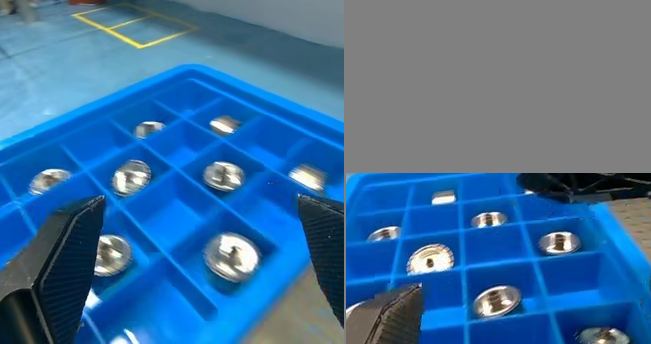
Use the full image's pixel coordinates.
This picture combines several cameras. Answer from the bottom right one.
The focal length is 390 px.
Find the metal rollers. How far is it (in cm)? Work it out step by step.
Position in the image: (496, 301)
Edge pixels: (473, 305), (520, 297)
Size in the image = √((520 - 473)² + (305 - 297)²) = 48 px
Real size ≈ 3.7 cm
Depth = focal length × real size / size in the image = 390 × 3.7 / 48 = 30.1 cm
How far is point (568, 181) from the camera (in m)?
0.192
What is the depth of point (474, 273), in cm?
30.3
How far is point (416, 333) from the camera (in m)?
0.101
